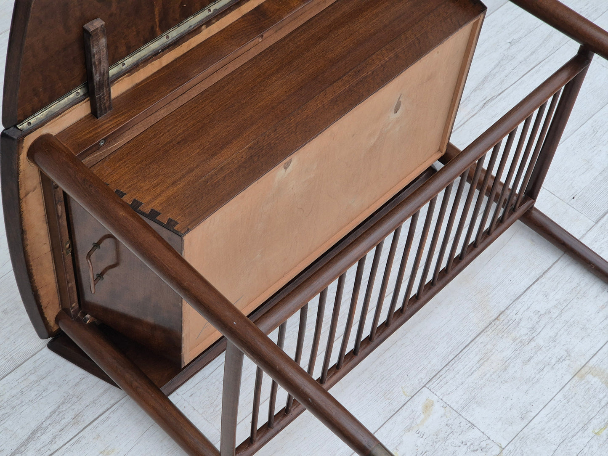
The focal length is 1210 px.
true distance the drawer pull handle near x=91, y=268 to the light plywood panel near x=324, y=188: 0.9 ft.
true distance the spot at x=282, y=183 to the dark wood panel near x=126, y=286: 0.7 ft.
true distance the spot at x=31, y=38 to the wooden support block near x=98, y=67: 0.3 ft.
true distance the spot at x=293, y=54 to the spot at x=501, y=359: 1.6 ft.
larger camera distance the spot at x=501, y=359 or the drawer pull handle near x=91, y=268: The spot at x=501, y=359.
closer to camera (the wooden support block vs the light plywood panel near x=324, y=188): The wooden support block.
the dark wood panel near x=126, y=286 depth (from camera): 4.4 ft.
foreground pick, the spot at x=31, y=38 vs the spot at x=282, y=183: The spot at x=31, y=38.
